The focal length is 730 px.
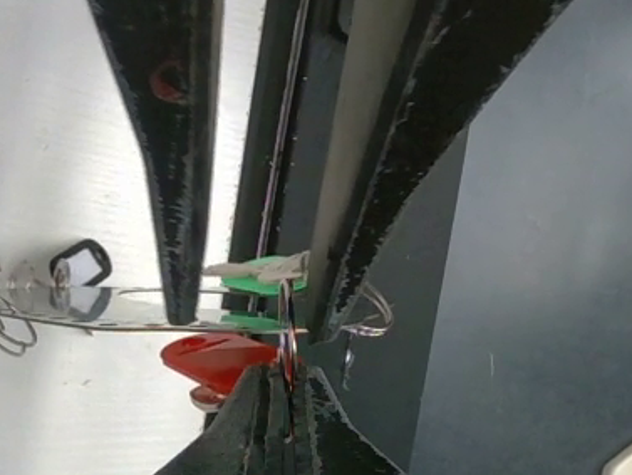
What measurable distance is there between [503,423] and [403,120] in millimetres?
478

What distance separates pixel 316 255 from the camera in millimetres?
130

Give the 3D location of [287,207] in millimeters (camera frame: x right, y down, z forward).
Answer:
(-17, -17, 435)

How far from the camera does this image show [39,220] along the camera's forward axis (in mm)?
356

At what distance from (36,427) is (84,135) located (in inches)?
5.87

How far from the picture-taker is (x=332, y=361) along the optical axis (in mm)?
451

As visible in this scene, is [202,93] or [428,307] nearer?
[202,93]

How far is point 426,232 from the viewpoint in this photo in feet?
1.60

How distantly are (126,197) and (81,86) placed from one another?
0.06 metres

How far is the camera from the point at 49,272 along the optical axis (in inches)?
14.13

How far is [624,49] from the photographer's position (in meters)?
0.59

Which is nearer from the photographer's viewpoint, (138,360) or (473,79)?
(473,79)

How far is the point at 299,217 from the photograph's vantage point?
1.439 feet

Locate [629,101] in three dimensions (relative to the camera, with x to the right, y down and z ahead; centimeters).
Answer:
(24.9, -10.7, 59.3)

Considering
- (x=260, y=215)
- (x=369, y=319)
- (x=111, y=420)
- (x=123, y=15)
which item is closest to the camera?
(x=123, y=15)

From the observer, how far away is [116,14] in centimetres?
8.7

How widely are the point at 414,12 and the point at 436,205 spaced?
407 mm

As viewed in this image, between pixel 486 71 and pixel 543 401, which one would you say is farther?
pixel 543 401

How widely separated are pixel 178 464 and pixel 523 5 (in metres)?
0.07

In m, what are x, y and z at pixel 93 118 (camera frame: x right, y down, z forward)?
(-0.112, -0.059, 0.369)

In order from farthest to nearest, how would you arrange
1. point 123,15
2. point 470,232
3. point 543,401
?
point 543,401
point 470,232
point 123,15

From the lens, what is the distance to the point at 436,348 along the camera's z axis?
19.56 inches

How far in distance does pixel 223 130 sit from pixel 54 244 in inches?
4.39
